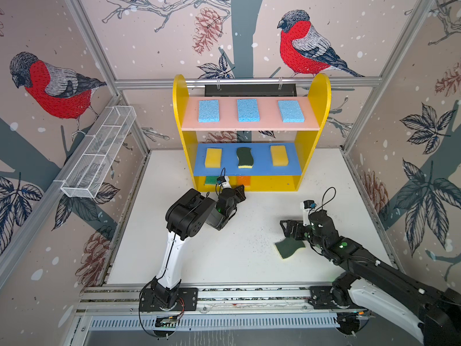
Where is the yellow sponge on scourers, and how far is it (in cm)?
(279, 156), 97.7 cm
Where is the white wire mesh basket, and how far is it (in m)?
(112, 128), 0.890 m
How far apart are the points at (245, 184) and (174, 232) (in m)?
0.512
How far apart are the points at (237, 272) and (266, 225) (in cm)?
23.1
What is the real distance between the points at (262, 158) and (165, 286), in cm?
62.9
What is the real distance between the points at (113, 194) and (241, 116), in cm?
69.8
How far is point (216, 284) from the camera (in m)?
0.782
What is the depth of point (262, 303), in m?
0.741
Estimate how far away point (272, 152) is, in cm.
98.9
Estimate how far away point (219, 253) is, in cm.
86.7
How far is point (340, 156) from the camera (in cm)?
120.1
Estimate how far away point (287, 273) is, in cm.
81.1
